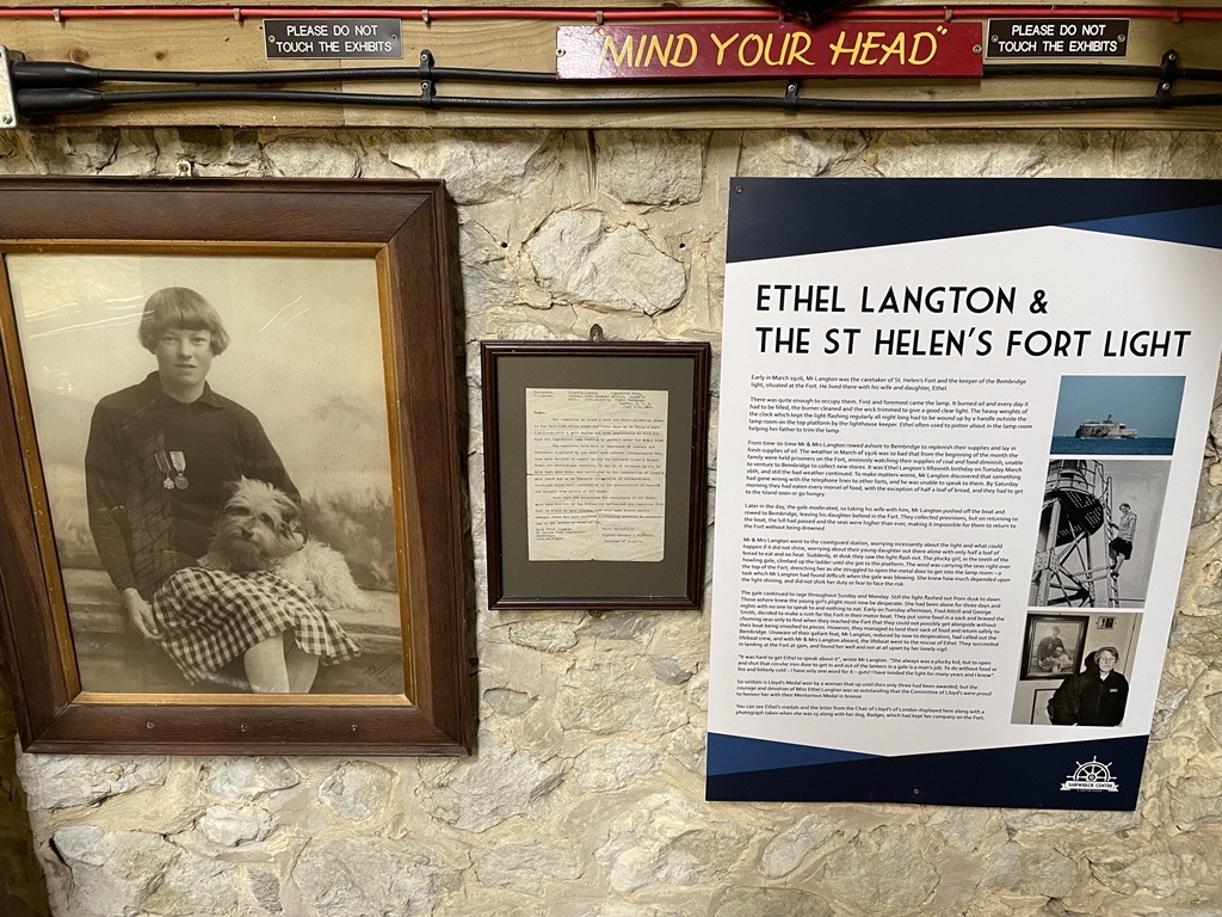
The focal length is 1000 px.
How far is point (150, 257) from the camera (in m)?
1.221
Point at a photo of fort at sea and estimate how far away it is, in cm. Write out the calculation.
Location: (1119, 414)
Endpoints: (1053, 422), (1178, 408)
Apparent span = √((1178 − 1053)² + (422 − 408)²) = 126 px
True span ≈ 15.9 cm
Depth = focal length × true span ÷ apparent span = 1000 × 15.9 ÷ 126 = 126.2 cm
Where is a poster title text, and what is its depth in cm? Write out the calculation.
Location: (938, 339)
Endpoints: (755, 309), (1184, 339)
Apparent span = √((1184 − 755)² + (339 − 309)²) = 430 px
True span ≈ 53.2 cm
Depth = focal length × true span ÷ apparent span = 1000 × 53.2 ÷ 430 = 123.7 cm
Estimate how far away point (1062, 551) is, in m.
1.307
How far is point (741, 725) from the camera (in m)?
1.384
